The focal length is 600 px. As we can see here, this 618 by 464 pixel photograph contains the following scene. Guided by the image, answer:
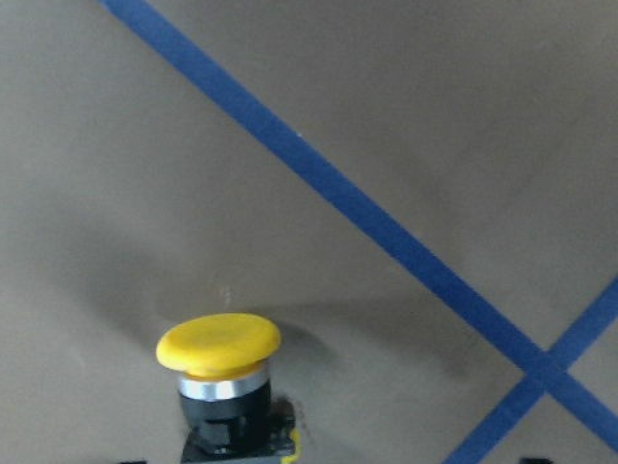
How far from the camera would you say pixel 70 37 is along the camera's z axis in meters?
0.198

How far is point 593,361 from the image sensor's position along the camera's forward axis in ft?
0.683

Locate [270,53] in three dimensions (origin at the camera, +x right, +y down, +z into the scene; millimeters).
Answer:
(-13, -58, 198)

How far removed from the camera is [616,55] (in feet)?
0.650

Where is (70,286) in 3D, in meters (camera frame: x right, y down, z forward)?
(-0.083, 0.019, 0.206)

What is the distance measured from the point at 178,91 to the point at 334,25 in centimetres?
5.5

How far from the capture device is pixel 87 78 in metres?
0.199

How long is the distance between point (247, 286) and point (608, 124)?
131 millimetres

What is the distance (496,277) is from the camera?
0.673 ft

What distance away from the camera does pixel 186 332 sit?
0.658 feet

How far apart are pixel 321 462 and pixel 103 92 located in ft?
0.486

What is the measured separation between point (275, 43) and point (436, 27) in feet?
0.172

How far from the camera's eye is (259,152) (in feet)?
0.660

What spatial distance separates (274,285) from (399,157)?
2.36 inches

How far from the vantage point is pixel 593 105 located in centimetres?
20.0

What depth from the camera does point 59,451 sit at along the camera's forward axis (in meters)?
0.212

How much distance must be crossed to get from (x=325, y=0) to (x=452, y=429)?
152 millimetres

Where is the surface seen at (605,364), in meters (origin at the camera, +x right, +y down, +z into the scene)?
(0.102, 0.046, 0.208)
